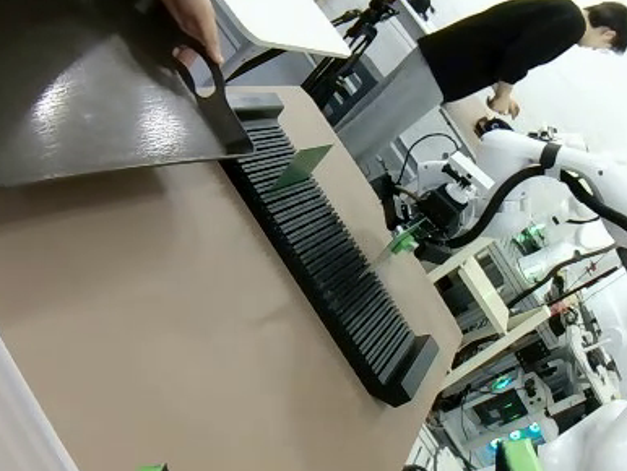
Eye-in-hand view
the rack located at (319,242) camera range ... 33.4 inches.
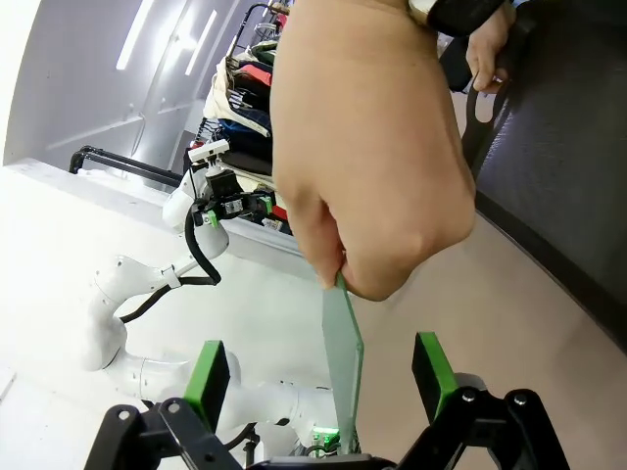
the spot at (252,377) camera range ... 82.7 inches.
